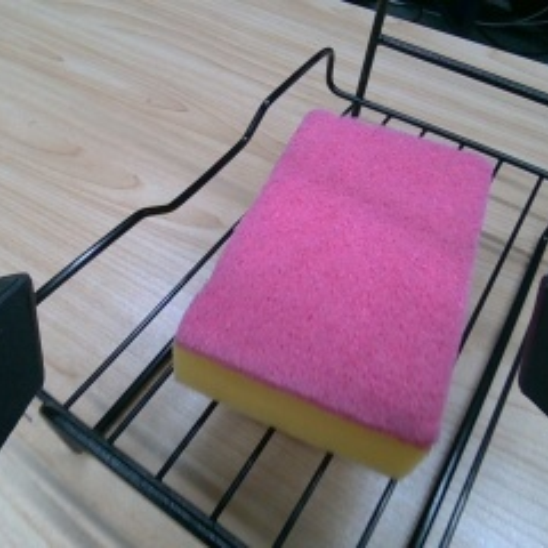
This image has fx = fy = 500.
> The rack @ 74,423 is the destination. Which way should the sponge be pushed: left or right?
left
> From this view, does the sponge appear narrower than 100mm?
Yep
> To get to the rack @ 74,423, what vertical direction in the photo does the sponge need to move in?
down
